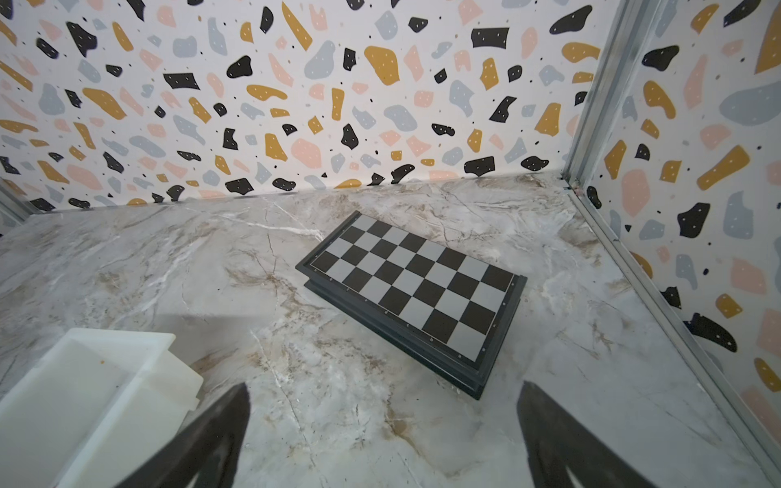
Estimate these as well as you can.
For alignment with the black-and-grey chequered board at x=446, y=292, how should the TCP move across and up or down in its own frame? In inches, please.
Right 2.5 inches, down 3.6 inches.
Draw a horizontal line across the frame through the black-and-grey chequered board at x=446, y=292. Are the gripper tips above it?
No.
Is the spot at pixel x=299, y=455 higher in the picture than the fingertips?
No.
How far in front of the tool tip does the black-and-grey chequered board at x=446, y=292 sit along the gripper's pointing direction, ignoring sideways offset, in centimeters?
18.3 centimeters.
